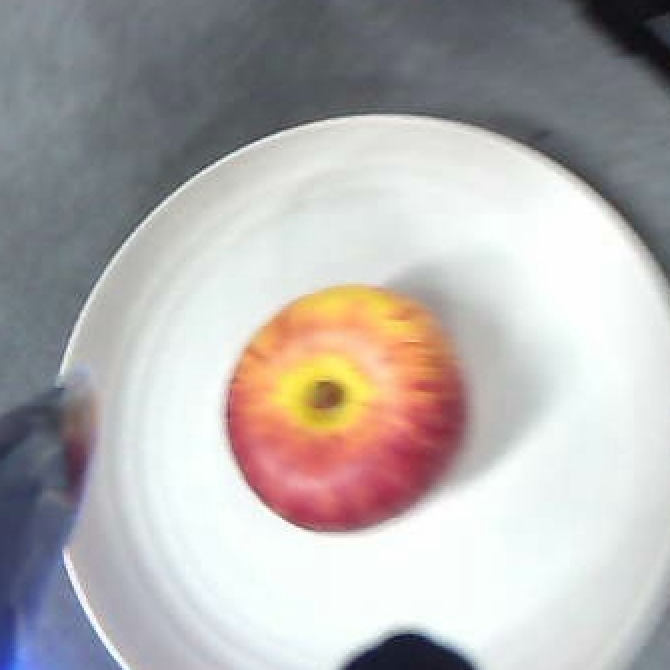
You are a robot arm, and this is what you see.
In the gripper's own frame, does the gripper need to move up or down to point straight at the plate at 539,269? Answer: For pointing at the plate at 539,269, the required vertical shift in the gripper frame is down.
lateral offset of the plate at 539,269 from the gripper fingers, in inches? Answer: The horizontal offset in the image from the tool tip to the plate at 539,269 is 1.9 inches right.
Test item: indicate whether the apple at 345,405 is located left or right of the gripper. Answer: Compared with the jaws, the apple at 345,405 is off to the left.
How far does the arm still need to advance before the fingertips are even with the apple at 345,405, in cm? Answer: The fingertips would draw even with the apple at 345,405 after a forward move of 9.0 centimetres.
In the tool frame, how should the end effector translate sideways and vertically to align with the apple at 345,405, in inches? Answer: The in-plane displacement from the gripper axis to the apple at 345,405 amounts to 0.5 inches left and 2.3 inches down.
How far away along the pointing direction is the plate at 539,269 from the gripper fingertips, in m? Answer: The axial distance from the jaws to the plate at 539,269 is 0.159 metres.
